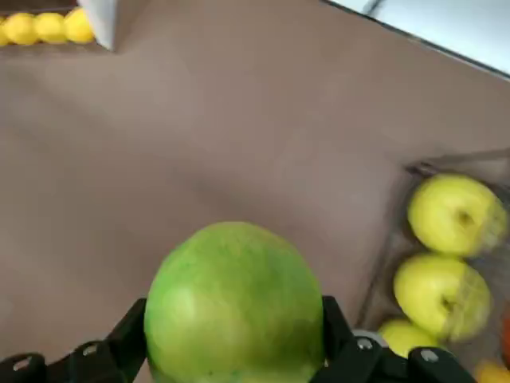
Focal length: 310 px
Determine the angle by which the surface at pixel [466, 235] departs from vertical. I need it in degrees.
70
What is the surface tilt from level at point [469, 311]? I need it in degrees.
21
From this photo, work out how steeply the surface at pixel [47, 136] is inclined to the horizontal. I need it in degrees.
0
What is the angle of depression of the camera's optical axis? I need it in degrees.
77
